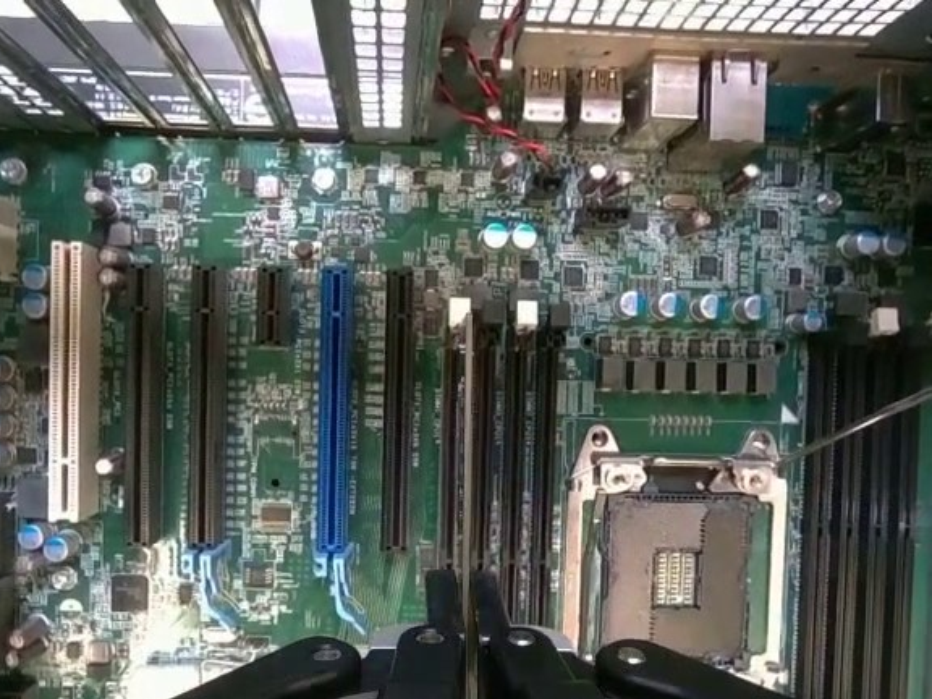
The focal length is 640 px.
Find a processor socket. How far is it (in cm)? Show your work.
Pixel: (673, 552)
Endpoints: (566, 553), (783, 557)
Size in the image = sqrt((783 - 566)^2 + (557 - 553)^2) = 217 px
True size: about 7.5 cm
Depth = focal length * true size / size in the image = 640 * 7.5 / 217 = 22.1 cm
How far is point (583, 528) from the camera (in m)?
0.21
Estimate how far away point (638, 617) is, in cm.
21.4
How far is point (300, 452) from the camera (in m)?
0.21
